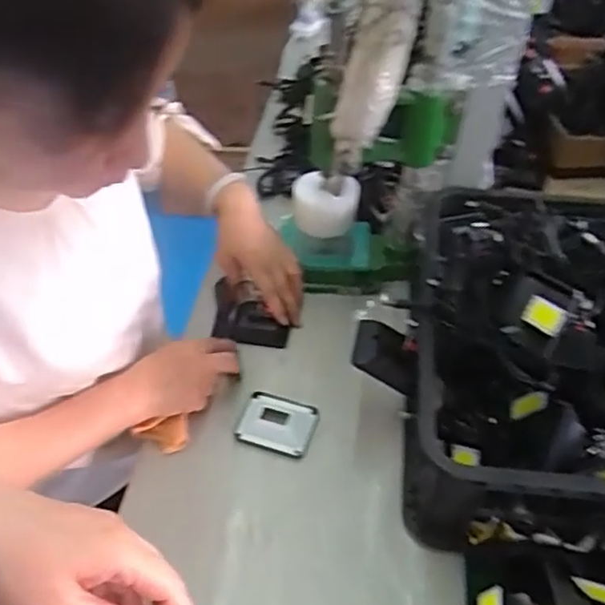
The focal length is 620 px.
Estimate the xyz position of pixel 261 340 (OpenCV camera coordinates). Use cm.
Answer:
(-5.2, 4.8, 77.7)

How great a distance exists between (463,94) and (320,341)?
0.318 metres

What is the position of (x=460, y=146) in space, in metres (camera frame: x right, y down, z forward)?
(0.177, -0.175, 0.750)

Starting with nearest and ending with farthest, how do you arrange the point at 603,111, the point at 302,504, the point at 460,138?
1. the point at 302,504
2. the point at 460,138
3. the point at 603,111

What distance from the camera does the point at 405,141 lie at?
75.8cm

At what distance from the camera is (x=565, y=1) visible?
1.349 meters

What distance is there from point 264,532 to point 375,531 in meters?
0.108

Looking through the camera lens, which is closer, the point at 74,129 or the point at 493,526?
the point at 74,129

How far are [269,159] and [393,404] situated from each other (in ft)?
1.844

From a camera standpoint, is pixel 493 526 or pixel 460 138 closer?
pixel 493 526

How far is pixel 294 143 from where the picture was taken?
3.506 feet

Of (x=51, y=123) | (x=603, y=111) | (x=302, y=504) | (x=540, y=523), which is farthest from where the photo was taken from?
(x=603, y=111)

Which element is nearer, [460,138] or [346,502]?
[346,502]

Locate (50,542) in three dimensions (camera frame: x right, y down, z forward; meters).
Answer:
(-0.120, 0.114, 0.278)

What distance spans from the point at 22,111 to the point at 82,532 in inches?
11.02

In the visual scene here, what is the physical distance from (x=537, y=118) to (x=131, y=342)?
0.772 metres

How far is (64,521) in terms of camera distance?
11.27 inches

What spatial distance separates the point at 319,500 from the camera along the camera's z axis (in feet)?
2.036

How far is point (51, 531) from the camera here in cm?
28.1

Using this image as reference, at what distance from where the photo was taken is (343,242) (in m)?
0.879

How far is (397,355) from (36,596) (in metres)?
0.423

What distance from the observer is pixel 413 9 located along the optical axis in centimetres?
58.8

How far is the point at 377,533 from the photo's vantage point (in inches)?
23.48
